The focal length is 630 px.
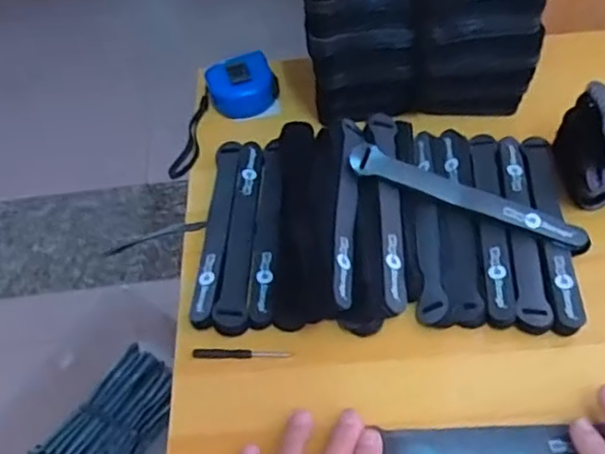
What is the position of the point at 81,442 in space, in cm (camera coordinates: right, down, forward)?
(-31.4, 30.6, 89.8)

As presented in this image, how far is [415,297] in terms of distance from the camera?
49.3cm

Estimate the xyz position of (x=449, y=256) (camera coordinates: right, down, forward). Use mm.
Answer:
(120, 24, 516)

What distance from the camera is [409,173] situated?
0.541 metres

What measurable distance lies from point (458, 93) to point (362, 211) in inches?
6.64

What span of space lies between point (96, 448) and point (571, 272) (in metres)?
0.702

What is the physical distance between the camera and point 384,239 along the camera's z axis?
1.667 feet

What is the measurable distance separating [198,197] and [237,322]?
0.524 ft

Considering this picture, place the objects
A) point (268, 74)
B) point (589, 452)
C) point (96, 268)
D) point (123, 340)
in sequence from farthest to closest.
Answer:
point (96, 268) → point (123, 340) → point (268, 74) → point (589, 452)

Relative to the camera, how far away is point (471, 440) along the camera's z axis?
0.445m

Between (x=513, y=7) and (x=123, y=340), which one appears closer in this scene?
(x=513, y=7)

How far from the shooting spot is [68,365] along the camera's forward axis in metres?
0.955

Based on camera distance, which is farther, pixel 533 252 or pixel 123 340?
pixel 123 340

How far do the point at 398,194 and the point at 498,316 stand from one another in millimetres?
129

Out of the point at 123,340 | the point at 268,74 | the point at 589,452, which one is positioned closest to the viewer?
the point at 589,452

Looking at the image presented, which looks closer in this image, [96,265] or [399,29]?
[399,29]

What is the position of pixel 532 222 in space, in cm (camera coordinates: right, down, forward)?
(18.7, -0.3, 51.3)

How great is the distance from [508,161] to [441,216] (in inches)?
3.73

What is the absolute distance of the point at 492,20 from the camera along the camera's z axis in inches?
21.55

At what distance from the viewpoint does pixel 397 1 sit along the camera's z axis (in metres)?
0.546

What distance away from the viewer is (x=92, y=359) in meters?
0.971

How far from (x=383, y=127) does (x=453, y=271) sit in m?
0.153

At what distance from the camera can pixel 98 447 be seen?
0.898 meters
